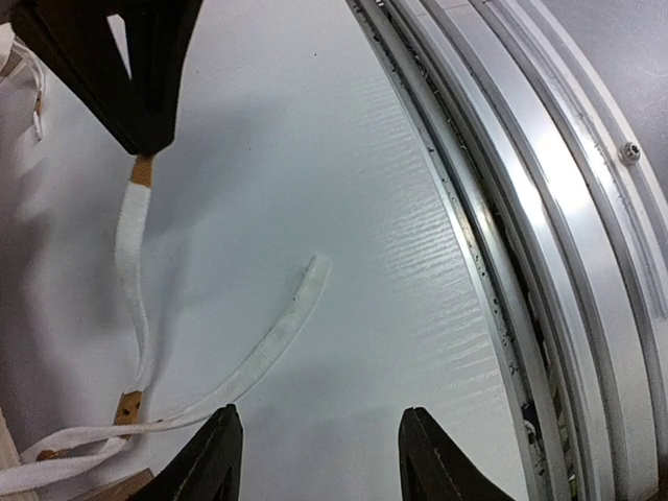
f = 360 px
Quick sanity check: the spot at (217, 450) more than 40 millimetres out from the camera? Yes.
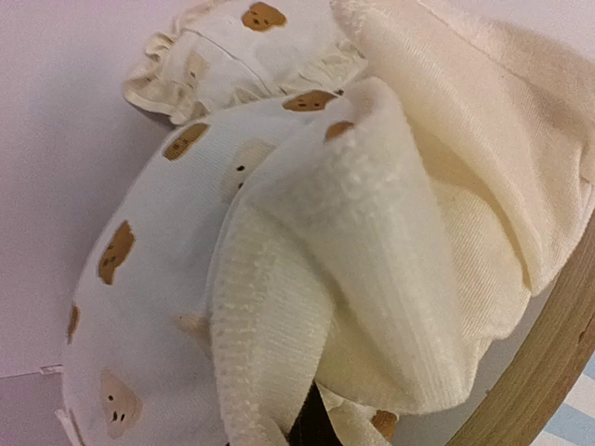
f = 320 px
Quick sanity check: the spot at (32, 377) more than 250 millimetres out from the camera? Yes.
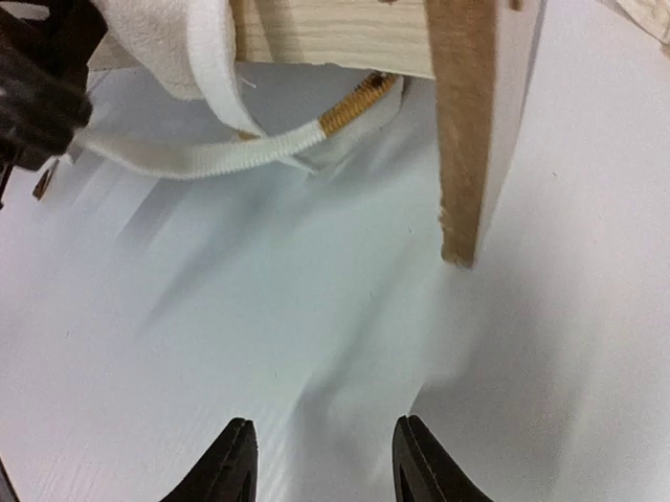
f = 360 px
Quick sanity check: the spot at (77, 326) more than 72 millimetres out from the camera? Yes.
